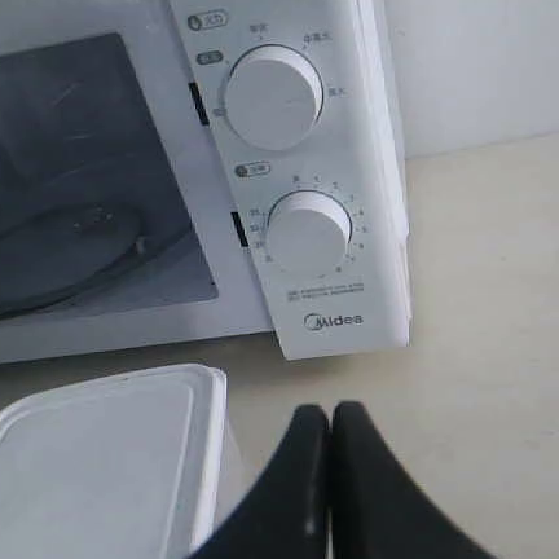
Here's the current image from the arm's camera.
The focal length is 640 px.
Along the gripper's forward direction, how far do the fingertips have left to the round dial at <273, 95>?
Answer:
20.5 centimetres or so.
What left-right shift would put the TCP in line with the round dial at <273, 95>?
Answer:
About 2.3 centimetres to the left.
